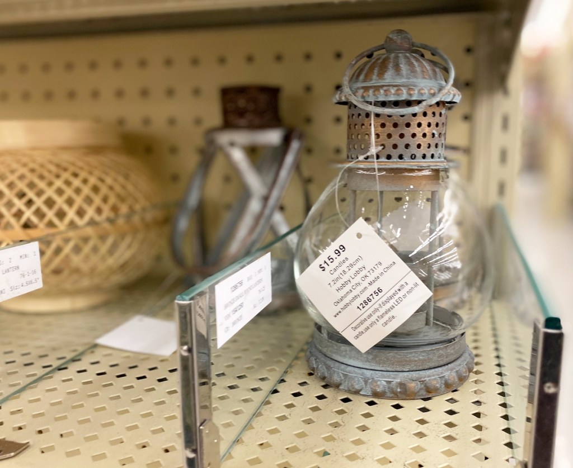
Could you estimate how far the price tag at (362, 286) is from the camera? Round it. Tell me briefly.
Answer: It's roughly 15 in from the lens.
How far off is the second metal lantern at (403, 221) from whoever took this picture? Round it. Tell me briefly.
Answer: The second metal lantern at (403, 221) sits about 16 in away.
From this vantage point, how far off is the lantern metal base at (391, 378)? Round it. Tell me briefly.
Answer: It's about 15 in away.
Camera distance of the metal post at (545, 392)? Round it. Tell me briefly.
Answer: Roughly 13 in from the viewpoint.
distance camera point (366, 161)
Round it. Tell me briefly.
Answer: Point (366, 161) sits about 15 in away.
please estimate depth for point (367, 386)
Round it. Tell me briefly.
Answer: About 16 in from the camera.
Which one is more distant from the lens: point (510, 157) or point (375, 307)? Tell me briefly.
Answer: Point (510, 157) is further.
